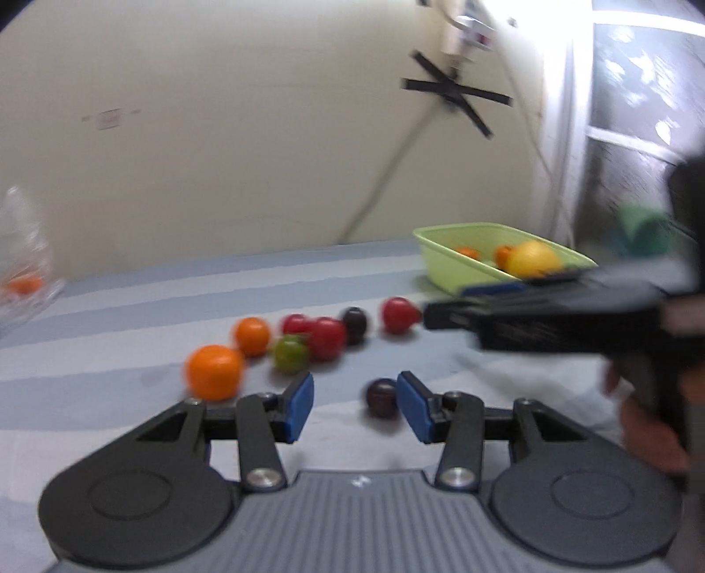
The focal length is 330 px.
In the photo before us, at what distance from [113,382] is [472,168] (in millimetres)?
581

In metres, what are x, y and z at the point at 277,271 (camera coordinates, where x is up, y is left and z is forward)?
(0.037, 0.096, 0.376)

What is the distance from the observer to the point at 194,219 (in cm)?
38.7

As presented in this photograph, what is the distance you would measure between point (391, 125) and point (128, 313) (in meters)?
0.419

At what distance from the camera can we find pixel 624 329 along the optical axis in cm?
9.0

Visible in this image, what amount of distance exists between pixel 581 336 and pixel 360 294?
0.777 feet

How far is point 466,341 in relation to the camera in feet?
0.835

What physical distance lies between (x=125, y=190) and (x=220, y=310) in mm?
235

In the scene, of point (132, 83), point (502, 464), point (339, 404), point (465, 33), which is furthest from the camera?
point (465, 33)

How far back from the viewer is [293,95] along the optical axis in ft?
1.187

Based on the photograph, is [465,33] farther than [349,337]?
Yes

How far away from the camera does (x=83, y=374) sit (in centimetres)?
18.4

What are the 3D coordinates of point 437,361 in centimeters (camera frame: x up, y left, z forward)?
(-4.2, -5.6, 23.2)

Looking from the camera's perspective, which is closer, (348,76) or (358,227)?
(348,76)

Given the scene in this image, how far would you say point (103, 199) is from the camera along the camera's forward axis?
1.040ft

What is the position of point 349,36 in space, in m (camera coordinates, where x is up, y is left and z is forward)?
(0.366, 0.014, 0.342)

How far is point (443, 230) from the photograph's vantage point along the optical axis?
371 mm

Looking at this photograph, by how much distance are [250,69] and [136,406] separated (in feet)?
1.291

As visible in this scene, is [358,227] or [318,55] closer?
[318,55]

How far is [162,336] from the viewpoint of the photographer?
240 mm

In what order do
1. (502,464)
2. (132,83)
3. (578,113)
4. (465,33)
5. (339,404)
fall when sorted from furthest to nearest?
(578,113)
(465,33)
(132,83)
(339,404)
(502,464)

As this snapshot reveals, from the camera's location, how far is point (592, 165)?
0.490m

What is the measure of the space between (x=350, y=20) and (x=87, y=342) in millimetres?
497
